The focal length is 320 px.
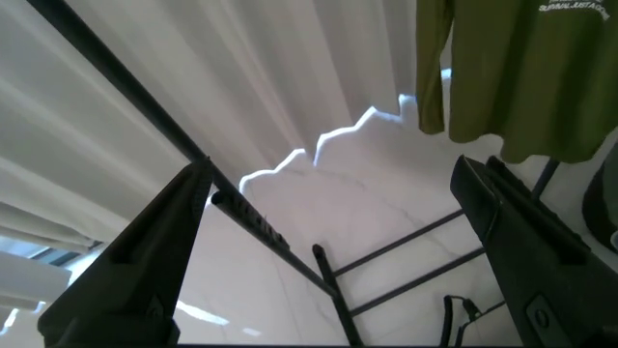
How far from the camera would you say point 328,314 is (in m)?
1.04

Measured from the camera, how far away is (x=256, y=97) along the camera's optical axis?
1164 millimetres

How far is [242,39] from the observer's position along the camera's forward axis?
0.97 m

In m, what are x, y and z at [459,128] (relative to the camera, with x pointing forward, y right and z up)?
(0.664, 0.323, 0.100)

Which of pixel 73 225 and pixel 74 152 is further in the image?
pixel 73 225

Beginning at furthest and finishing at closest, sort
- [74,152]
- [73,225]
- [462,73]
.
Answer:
[73,225] > [74,152] > [462,73]

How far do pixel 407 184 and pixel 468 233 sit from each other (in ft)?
0.91

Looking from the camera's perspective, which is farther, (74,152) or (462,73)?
(74,152)

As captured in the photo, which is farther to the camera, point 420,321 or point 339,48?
point 339,48

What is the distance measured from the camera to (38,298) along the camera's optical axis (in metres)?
1.34

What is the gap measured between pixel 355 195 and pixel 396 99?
1.454ft

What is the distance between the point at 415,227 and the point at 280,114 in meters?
0.66

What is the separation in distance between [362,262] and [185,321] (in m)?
0.70

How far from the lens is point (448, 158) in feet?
3.97

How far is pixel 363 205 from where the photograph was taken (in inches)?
47.98

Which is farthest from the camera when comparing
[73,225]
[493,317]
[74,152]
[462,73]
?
[73,225]

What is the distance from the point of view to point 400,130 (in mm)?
1351

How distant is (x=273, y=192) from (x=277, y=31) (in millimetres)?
658

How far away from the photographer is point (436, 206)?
112.5 cm

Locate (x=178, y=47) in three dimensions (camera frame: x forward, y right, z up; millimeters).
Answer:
(929, -381, 378)

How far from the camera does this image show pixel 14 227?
116.3 centimetres

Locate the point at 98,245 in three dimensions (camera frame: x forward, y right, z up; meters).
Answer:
(1.499, -1.001, -0.336)

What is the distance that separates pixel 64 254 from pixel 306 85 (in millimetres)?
1384
